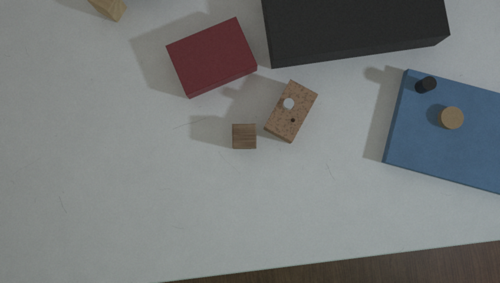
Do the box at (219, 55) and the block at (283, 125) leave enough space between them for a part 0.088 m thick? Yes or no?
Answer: No.
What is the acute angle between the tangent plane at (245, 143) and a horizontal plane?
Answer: 2°.
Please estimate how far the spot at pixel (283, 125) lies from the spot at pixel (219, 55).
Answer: 0.109 m.
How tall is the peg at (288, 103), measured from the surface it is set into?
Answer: 0.012 m.
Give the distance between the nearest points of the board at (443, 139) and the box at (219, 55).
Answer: 0.171 m.
